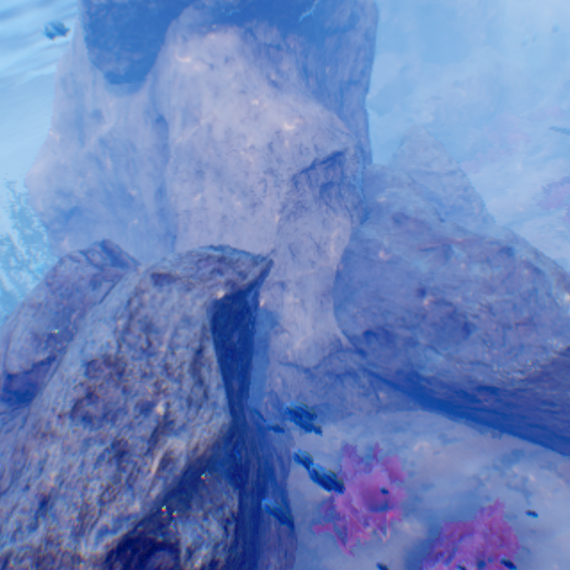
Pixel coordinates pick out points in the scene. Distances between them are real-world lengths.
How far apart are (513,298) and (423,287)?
138 centimetres

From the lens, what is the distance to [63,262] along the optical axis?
8.45 metres

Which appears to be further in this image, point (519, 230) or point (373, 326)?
point (519, 230)

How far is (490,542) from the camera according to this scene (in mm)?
6733

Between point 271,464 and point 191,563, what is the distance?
138 inches

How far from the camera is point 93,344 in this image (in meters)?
5.94

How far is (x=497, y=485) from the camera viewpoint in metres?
8.31

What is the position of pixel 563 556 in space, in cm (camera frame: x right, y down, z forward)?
(307, 287, 692)

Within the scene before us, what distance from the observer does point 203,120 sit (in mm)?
11031

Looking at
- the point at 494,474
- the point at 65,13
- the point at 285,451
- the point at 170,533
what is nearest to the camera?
the point at 170,533

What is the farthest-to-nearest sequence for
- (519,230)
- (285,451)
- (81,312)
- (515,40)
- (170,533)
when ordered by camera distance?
1. (515,40)
2. (519,230)
3. (285,451)
4. (81,312)
5. (170,533)

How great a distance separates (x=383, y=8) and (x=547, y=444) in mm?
21885

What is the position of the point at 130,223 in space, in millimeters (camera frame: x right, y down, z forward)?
(-4018, -1711, 14931)

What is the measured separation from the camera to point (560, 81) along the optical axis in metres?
26.7

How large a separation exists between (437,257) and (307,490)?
12.9 feet

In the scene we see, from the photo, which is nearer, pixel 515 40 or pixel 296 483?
pixel 296 483

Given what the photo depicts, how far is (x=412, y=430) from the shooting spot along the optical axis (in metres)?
9.79

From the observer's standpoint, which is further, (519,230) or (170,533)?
(519,230)

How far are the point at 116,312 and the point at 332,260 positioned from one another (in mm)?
5150

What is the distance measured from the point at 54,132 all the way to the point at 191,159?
687cm

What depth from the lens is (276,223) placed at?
10633 millimetres

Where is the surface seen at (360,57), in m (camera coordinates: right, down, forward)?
(2.02, -6.08, 14.28)

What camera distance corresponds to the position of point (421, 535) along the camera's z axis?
7.47 meters
